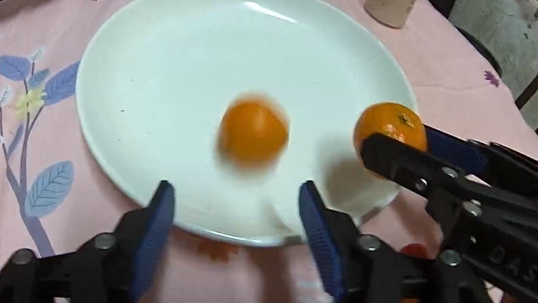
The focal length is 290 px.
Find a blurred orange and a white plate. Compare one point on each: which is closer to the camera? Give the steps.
Blurred orange: at (252, 135), depth ≈ 16.2 cm
White plate: at (159, 75), depth ≈ 22.1 cm
Depths: 16.2 < 22.1
Closer: blurred orange
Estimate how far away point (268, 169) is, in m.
0.183
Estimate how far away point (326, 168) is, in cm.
18.8
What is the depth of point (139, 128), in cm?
18.6
